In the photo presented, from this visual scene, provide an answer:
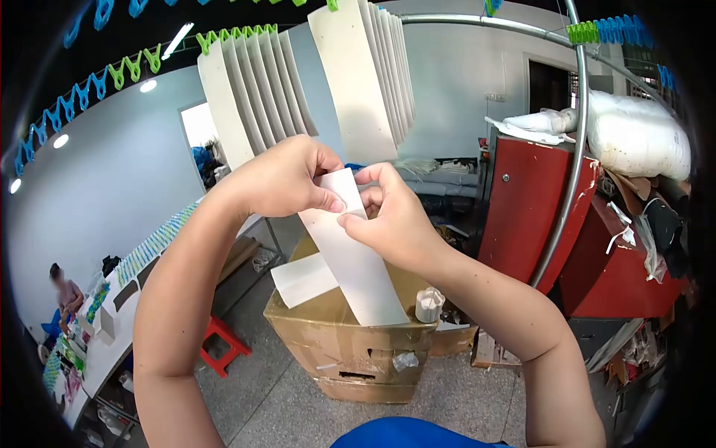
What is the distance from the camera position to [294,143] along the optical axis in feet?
0.685

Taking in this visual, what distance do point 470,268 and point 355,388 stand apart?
96.6 centimetres

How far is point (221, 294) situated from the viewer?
1.786 m

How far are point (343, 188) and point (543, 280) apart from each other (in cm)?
103.9

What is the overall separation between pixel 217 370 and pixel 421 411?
1.460 meters

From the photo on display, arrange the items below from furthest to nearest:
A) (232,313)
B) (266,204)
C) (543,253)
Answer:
(232,313), (543,253), (266,204)

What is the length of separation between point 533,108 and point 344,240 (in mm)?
3181

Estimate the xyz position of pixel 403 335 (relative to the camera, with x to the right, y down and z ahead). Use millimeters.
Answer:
(123, 289, 551)

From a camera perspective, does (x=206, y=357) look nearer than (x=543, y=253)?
No

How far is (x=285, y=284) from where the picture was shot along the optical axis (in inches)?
23.47

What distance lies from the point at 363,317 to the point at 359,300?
0.161ft

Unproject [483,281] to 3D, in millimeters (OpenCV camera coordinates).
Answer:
(137, 59, 215)

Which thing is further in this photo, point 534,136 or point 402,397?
point 402,397

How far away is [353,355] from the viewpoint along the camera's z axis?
2.160 feet

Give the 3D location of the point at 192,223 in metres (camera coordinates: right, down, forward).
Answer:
(-0.146, -0.003, 0.164)

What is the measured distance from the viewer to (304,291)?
2.011 feet

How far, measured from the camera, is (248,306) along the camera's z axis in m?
1.744

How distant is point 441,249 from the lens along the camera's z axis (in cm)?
22.0

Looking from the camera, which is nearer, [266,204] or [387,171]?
[266,204]

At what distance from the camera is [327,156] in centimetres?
23.0

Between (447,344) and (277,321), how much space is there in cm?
105.7

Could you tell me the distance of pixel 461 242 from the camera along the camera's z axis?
1.766m

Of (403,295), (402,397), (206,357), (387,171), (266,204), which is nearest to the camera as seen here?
(266,204)
